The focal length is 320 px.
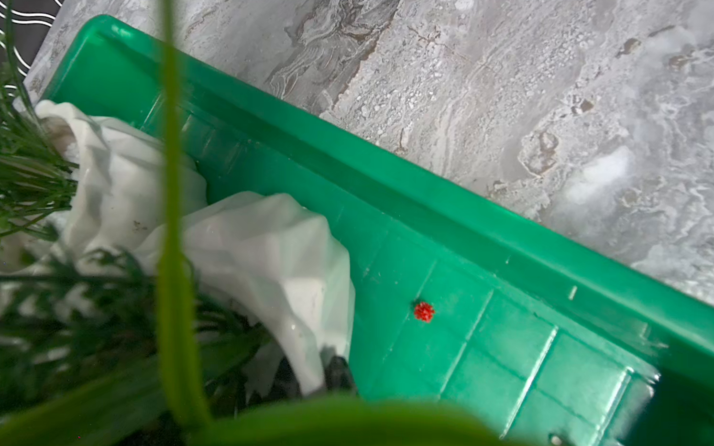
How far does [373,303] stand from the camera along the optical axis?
0.171 meters

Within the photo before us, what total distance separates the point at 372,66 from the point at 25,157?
0.181 metres

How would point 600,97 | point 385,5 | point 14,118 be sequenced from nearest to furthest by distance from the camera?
point 14,118 → point 600,97 → point 385,5

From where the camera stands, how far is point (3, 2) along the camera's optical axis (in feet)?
0.759

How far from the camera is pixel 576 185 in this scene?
16.2 centimetres

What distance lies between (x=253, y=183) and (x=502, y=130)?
0.141 meters

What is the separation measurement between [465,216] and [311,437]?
0.249 ft

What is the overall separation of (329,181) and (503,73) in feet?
0.349

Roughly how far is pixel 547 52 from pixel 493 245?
0.117 m

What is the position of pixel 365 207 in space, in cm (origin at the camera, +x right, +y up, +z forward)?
(0.3, 0.9, 17.6)

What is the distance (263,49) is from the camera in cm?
20.9

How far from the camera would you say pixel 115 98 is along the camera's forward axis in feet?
0.625

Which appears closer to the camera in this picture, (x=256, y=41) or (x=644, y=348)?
(x=644, y=348)

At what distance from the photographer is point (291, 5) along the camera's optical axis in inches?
8.24

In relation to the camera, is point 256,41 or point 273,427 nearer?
point 273,427

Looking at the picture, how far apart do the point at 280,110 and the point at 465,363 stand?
0.135m

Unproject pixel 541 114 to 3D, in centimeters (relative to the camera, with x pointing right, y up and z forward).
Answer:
(9.0, 5.1, 16.9)

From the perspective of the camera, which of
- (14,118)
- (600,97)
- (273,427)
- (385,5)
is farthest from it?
(385,5)

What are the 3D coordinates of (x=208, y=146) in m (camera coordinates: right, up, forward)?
(-0.101, 0.049, 0.203)

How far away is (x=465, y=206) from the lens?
0.366ft

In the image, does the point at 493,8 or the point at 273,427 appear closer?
the point at 273,427

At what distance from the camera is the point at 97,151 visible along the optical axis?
0.420 feet

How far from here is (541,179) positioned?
0.165 meters
